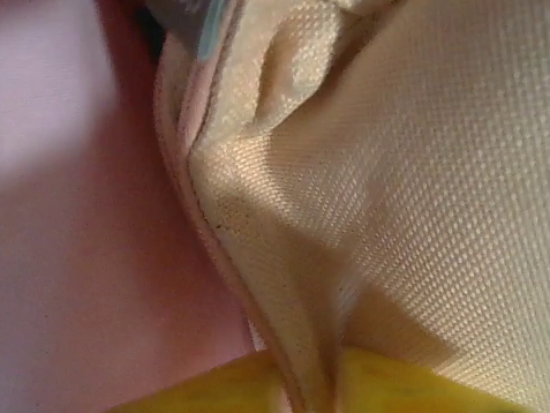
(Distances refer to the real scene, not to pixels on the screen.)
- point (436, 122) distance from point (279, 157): 31 millimeters
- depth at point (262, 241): 89 millimeters
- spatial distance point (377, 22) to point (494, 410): 62 millimeters
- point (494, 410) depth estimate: 63 millimeters
